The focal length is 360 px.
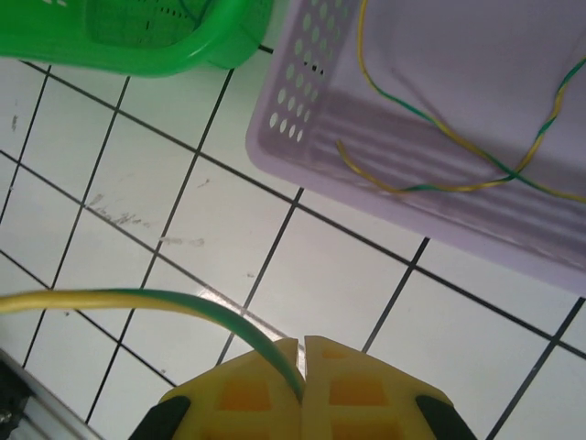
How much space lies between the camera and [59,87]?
1.191 ft

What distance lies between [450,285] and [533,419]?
0.101m

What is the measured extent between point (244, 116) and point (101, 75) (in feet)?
0.528

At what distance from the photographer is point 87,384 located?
364 mm

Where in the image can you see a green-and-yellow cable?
[138, 297]

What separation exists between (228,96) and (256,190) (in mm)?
83

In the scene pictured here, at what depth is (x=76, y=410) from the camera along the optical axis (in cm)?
36.9

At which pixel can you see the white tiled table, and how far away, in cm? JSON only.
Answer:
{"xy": [320, 276], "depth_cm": 28.1}

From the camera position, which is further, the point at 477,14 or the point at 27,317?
the point at 27,317

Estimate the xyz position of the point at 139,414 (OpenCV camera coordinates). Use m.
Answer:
(-0.147, 0.183, 0.343)

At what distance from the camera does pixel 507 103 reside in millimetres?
234

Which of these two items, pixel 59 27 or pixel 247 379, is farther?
pixel 59 27

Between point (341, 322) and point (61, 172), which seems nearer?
point (341, 322)

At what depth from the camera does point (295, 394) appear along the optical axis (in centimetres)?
6.4

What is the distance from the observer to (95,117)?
0.349 meters

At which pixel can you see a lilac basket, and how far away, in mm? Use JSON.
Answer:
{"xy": [302, 120], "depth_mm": 253}

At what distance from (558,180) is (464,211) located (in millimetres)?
57

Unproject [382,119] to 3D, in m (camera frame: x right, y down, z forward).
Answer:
(0.064, -0.075, 0.260)

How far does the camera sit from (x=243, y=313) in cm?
30.4

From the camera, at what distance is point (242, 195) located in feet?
0.987
